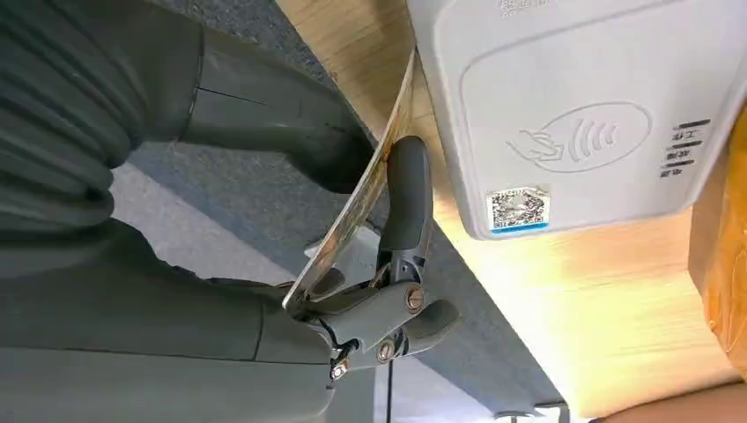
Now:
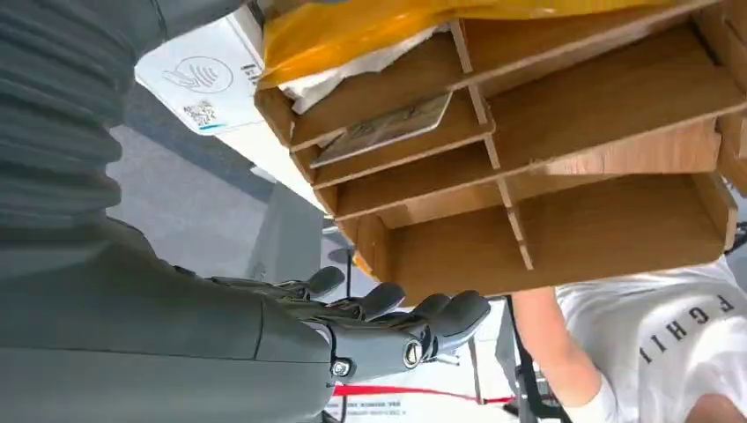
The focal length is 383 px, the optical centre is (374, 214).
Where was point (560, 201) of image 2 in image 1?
out of view
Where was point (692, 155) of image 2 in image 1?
out of view
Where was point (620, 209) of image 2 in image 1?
out of view
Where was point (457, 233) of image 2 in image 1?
out of view
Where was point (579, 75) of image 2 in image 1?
out of view
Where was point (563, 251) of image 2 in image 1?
out of view
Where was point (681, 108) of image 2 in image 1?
out of view
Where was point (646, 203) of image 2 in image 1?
out of view
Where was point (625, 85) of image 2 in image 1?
out of view
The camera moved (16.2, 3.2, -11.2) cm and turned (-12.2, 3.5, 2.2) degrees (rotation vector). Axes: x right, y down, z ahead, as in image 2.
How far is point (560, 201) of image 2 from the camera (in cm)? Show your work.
Same point in image 1: out of view, so can't triangulate
Estimated depth: about 25.0 cm
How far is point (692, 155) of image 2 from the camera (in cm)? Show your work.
Same point in image 1: out of view, so can't triangulate
Estimated depth: about 18.9 cm
